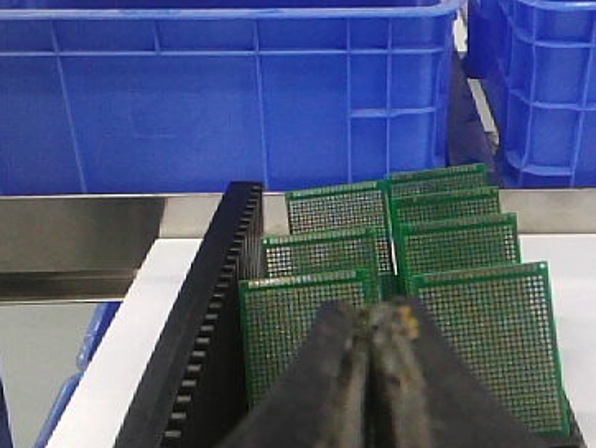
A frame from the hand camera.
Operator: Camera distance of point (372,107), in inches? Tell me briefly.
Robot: The depth of point (372,107) is 22.5 in.
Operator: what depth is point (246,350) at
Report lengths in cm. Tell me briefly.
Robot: From the lens, point (246,350) is about 37.7 cm away.
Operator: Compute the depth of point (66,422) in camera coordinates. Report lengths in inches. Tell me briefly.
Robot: Point (66,422) is at a depth of 17.1 in.
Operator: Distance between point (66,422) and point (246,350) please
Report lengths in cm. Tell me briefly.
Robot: Point (66,422) and point (246,350) are 11.7 cm apart.
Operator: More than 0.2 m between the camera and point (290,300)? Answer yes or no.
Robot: Yes
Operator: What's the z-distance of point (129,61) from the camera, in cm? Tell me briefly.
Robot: The z-distance from the camera to point (129,61) is 55.5 cm.
